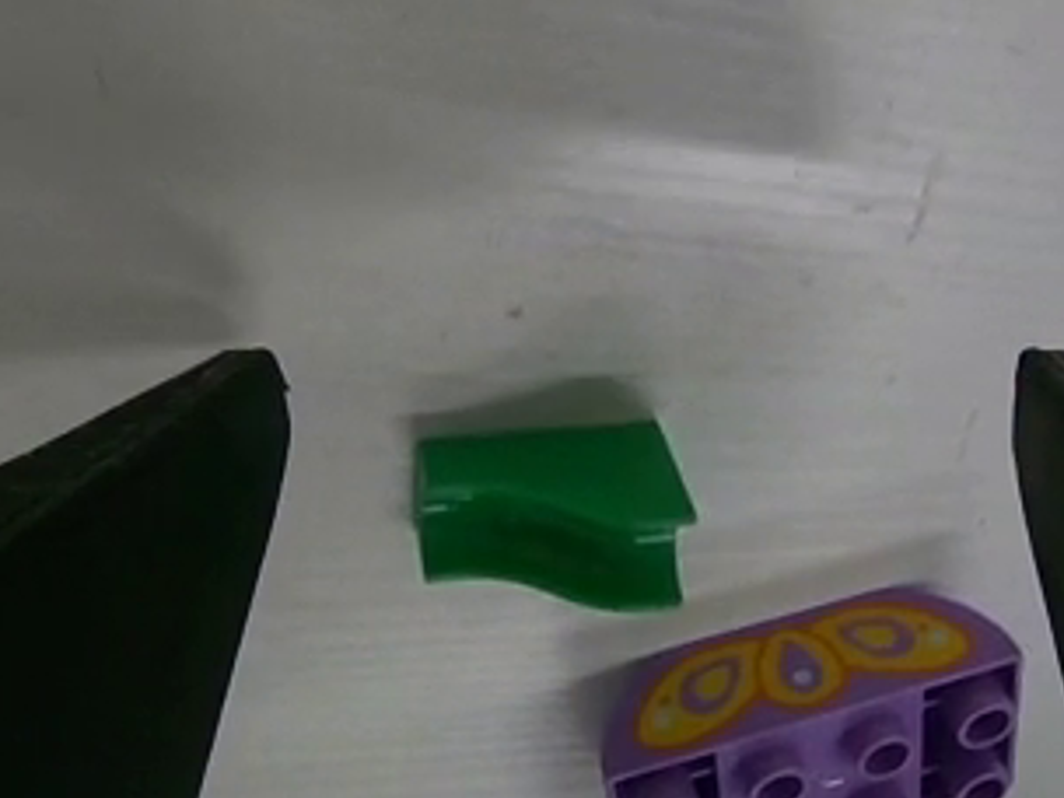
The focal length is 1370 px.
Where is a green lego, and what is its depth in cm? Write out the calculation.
Pixel: (568, 509)
Edge pixels: (423, 533), (695, 511)
Span in the image = sqrt((695 - 423)^2 + (533 - 511)^2) = 273 px
True span ≈ 3.5 cm
Depth = focal length * true span / span in the image = 1370 * 3.5 / 273 = 17.6 cm
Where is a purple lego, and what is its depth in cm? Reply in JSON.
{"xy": [764, 743], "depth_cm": 19.2}
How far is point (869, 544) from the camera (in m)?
0.205
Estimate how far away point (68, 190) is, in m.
0.143
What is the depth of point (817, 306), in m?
0.179
